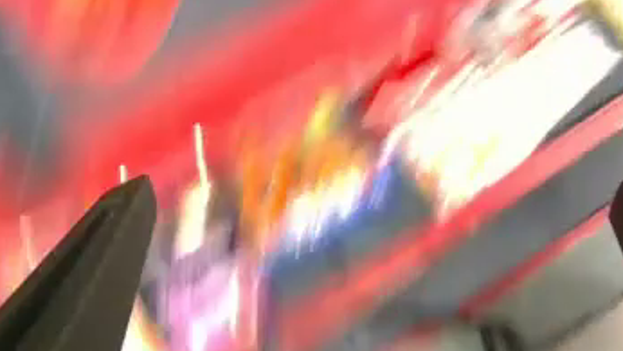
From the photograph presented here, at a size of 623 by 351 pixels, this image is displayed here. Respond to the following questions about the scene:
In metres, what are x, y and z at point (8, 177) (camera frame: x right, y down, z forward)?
(-0.112, 0.001, 0.224)

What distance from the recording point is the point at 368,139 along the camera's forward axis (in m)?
0.631

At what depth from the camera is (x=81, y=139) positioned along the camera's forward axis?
22.7 cm

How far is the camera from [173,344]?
58.9 cm

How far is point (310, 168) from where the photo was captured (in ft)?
2.036

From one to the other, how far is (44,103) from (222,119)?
67 mm

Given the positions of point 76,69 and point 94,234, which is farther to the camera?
point 76,69

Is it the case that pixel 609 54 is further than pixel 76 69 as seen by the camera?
Yes

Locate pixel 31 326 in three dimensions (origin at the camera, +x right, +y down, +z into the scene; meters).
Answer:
(-0.041, 0.022, 0.087)

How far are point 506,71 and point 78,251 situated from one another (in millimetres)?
602

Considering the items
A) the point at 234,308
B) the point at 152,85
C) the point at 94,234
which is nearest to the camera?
the point at 94,234

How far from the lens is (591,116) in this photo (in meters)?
0.640

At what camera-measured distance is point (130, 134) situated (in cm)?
23.3

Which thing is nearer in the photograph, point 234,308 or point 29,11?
point 29,11

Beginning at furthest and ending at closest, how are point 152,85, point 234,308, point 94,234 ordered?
point 234,308 > point 152,85 > point 94,234

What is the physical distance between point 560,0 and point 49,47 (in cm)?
57.3

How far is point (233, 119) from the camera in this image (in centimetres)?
25.1

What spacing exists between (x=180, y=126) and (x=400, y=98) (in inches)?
16.60

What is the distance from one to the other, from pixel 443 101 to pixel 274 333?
299mm

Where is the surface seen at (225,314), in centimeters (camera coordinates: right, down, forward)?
(-8.6, 14.0, 58.7)

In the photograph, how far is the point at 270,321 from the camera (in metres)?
0.591

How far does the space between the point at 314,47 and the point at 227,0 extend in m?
0.038

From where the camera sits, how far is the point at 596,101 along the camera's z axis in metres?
0.640
